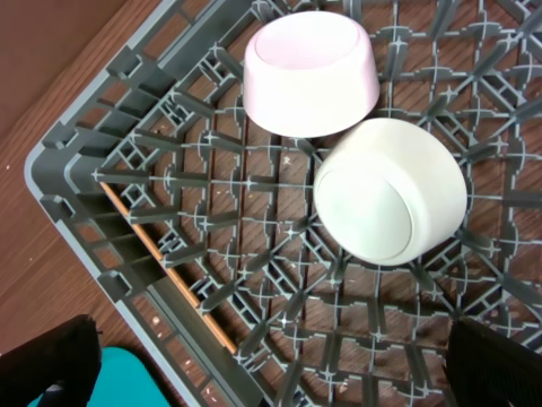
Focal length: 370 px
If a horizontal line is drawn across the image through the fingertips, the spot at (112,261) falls above it.
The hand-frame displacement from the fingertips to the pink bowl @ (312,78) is 2.7 cm right, 4.2 cm up and 20.5 cm forward.
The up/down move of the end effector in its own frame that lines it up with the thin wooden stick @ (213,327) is 20.9 cm down.
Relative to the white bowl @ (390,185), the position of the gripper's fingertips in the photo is lower.
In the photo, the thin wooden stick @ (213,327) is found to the left of the gripper.
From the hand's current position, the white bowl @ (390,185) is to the right.
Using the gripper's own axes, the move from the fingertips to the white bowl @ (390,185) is 7.9 cm right, 2.2 cm down and 15.9 cm forward.
